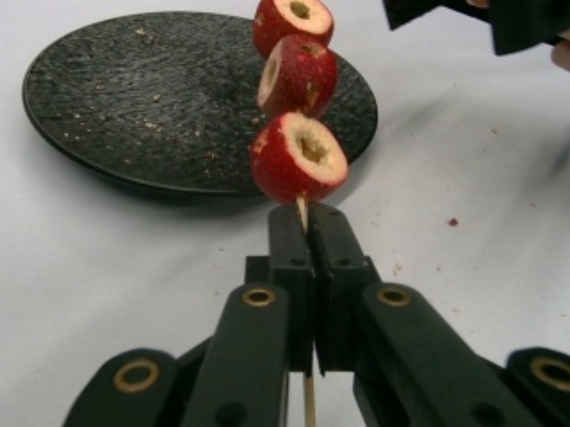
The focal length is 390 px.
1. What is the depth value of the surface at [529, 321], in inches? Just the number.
7.1
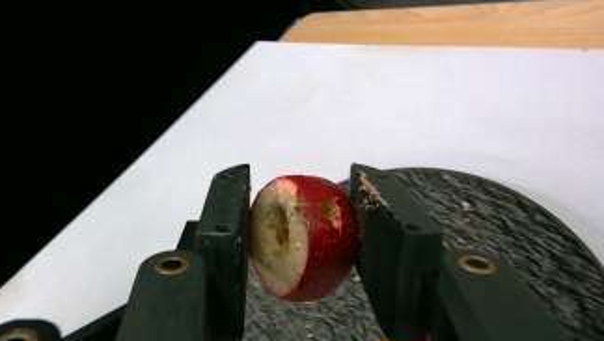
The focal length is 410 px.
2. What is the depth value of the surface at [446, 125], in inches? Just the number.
12.4
